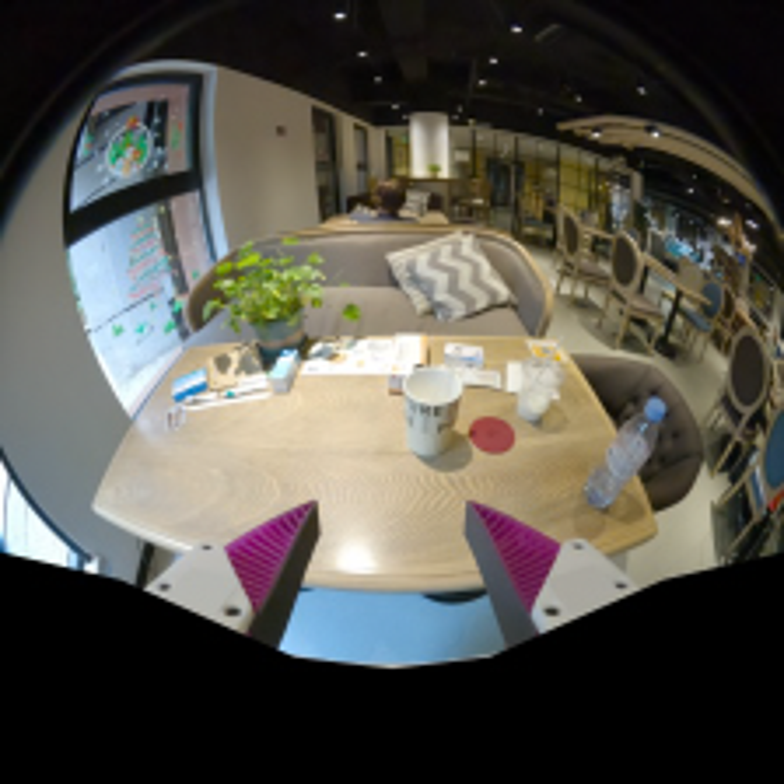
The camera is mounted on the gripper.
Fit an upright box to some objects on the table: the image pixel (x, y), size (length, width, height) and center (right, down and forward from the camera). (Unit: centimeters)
- white paper cup: [432, 397]; [9.3, 9.2, 13.1]; [6.4, 3.9, 50.3] cm

